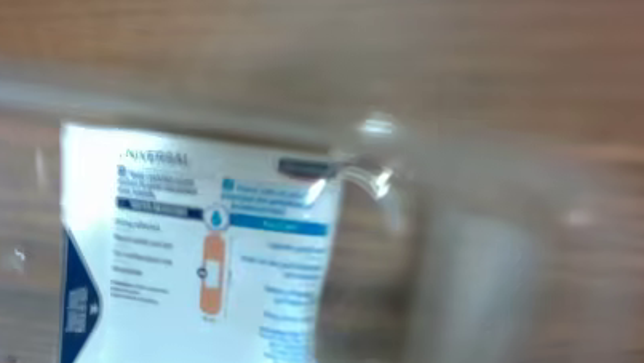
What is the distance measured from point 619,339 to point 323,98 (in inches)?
5.59

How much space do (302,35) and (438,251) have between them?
9.1 cm

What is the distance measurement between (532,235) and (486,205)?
0.021 meters

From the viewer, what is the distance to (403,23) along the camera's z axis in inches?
7.28

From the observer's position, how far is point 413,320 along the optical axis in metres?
0.197

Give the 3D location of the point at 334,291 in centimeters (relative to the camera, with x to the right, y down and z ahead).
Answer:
(0.4, 4.1, 19.3)

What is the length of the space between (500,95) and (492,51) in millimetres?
15

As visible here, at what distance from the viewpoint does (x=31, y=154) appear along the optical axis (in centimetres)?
17.9

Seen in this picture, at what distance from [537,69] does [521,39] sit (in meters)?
0.012

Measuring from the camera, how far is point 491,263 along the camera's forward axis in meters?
0.197

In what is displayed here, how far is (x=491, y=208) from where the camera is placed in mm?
194

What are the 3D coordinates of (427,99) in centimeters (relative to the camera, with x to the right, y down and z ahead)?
(3.6, -2.8, 18.8)

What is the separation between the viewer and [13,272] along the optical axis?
0.183m

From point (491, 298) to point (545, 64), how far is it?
0.278 feet

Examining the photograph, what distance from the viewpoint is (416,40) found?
18.6cm

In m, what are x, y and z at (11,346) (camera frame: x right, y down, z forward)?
(-0.121, 0.064, 0.186)

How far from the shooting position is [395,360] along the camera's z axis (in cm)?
19.8

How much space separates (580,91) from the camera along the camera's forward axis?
192 mm
